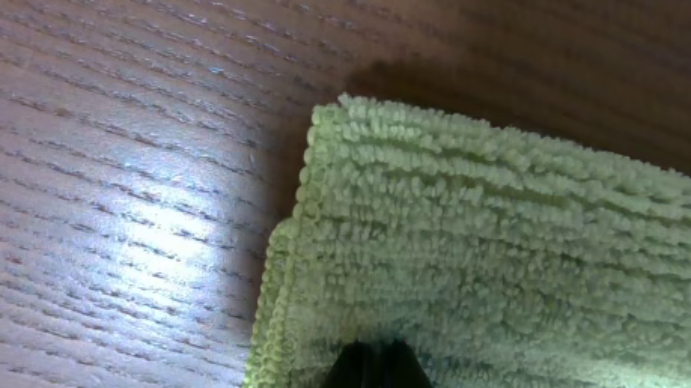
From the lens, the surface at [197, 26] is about 8.1cm away.
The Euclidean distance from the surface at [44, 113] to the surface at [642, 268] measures 10.7cm.
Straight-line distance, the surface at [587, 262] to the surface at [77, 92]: 9.2cm.
